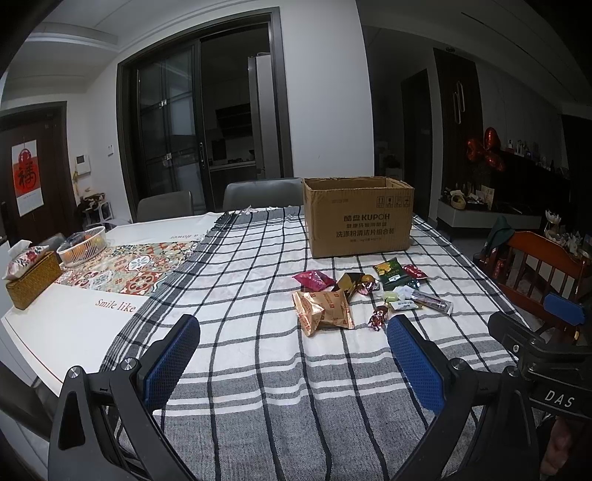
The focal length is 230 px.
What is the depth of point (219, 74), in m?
2.799
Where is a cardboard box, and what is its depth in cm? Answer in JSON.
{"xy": [356, 214], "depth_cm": 45.1}
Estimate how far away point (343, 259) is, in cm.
48.6
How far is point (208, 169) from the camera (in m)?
1.701
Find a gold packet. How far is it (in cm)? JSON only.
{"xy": [315, 308], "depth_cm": 30.0}
